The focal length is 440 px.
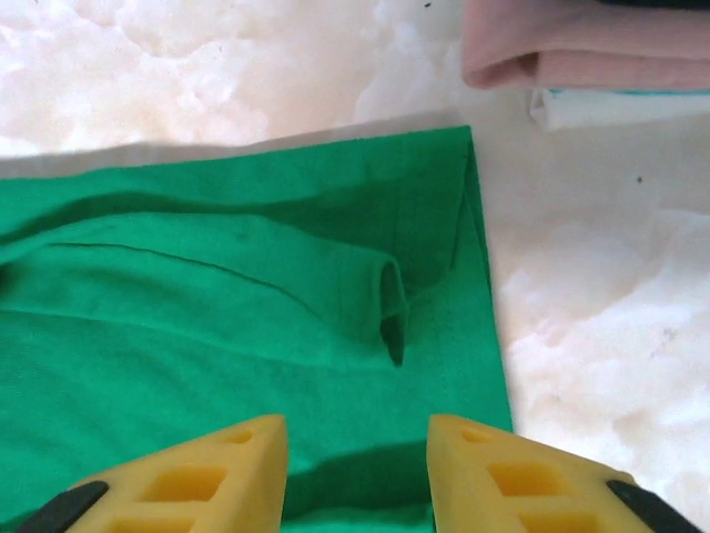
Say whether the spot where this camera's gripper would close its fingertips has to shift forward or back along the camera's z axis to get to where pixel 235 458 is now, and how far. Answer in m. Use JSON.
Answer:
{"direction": "back", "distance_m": 0.022}

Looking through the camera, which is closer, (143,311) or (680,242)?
(680,242)

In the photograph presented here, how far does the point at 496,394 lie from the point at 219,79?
147 mm

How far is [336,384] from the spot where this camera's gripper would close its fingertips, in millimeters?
62

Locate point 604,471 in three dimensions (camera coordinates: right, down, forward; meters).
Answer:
(0.038, 0.031, 0.066)

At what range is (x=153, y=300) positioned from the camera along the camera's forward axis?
160 mm

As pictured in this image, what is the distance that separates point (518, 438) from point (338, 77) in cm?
12.4

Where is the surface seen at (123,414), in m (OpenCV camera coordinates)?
(-0.091, 0.056, 0.170)

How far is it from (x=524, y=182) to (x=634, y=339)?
0.060m

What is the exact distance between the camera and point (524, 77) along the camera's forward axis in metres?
0.093

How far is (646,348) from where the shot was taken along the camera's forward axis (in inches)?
5.32

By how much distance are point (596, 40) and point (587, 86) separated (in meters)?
0.012

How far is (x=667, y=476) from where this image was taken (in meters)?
0.137

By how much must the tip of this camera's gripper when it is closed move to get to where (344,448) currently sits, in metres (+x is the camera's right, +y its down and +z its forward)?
(-0.004, 0.027, 0.061)

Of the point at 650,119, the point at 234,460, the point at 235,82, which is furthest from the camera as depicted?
the point at 235,82

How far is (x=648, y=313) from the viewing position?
134 millimetres

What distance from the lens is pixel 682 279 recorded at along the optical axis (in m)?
0.132

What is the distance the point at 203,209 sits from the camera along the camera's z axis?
0.509 ft

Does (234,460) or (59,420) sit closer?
(234,460)

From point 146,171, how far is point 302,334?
0.082 meters

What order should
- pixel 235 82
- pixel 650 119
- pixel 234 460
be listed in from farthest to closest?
1. pixel 235 82
2. pixel 650 119
3. pixel 234 460

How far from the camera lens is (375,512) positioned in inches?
6.02

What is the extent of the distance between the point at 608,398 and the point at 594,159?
7.6 centimetres

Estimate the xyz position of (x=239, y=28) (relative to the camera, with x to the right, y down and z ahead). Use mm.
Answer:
(-41, -86, 154)

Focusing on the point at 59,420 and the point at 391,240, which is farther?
the point at 59,420

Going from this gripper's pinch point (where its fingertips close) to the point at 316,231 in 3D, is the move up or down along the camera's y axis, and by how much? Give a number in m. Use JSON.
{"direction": "up", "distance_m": 0.049}

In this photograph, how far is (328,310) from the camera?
5.81 inches
